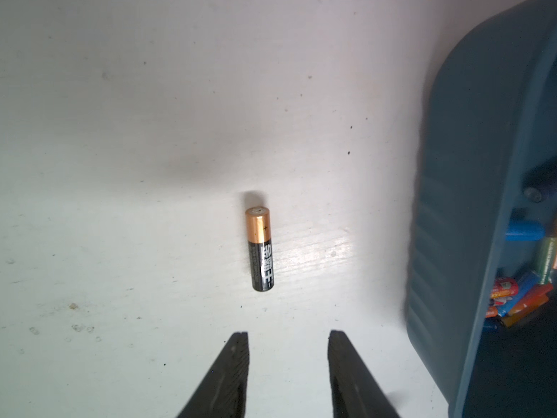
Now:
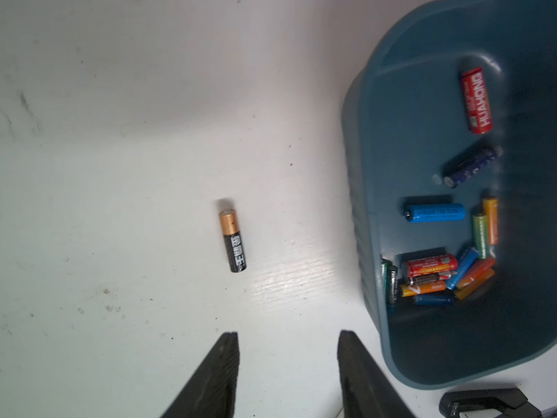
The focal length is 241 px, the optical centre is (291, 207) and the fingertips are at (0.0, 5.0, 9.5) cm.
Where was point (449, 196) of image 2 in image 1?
[523, 211]
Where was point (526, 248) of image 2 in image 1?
out of view
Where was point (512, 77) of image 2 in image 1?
out of view
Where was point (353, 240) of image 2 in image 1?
[406, 255]
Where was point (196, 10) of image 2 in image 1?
out of view
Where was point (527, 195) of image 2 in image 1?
out of view
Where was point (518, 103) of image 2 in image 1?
out of view
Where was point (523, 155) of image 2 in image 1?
out of view
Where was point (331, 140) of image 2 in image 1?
[405, 125]
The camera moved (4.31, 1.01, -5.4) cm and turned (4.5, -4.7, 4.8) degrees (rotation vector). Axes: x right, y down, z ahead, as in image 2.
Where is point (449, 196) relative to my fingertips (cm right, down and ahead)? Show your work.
Same point in image 1: (523, 211)
Lens distortion: small
Corrected for the turn = (523, 211) rotated by (-4.5, 4.7, -4.8) degrees = (565, 209)
Disparity in x = 565 - 449 = 116 px
Pixels from centre = 565 - 291 = 274 px
Depth = (focal length × move right - pixels from centre × move ahead) / disparity = (241 × 4.31 - 274 × (-5.4)) / 116 = (1038.71 - (-1479.6)) / 116 = 2518.31 / 116 = 21.7 cm
Right of the camera = (x - centre x) × depth / focal length = (449 - 291) × 21.7 / 241 = 14.2 cm
Down from the camera = (y - centre y) × depth / focal length = (196 - 207) × 21.7 / 241 = -1.0 cm
From the fingertips = (right, down, depth) - fingertips = (14.2, -1.0, 21.7) - (0.0, 5.0, 9.5) = (14.2, -6.0, 12.2) cm
Would the fingertips close on that exact spot? no
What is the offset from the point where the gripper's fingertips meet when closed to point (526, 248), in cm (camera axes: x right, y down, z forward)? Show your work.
Same point in image 1: out of view, so can't triangulate
Depth by eye ≈ 21.3 cm
Right of the camera ≈ 20.8 cm
Down from the camera ≈ 3.4 cm
From the fingertips = (right, down, depth) - fingertips = (20.8, 3.4, 21.3) - (0.0, 5.0, 9.5) = (20.8, -1.6, 11.8) cm
Would the fingertips close on that exact spot? no
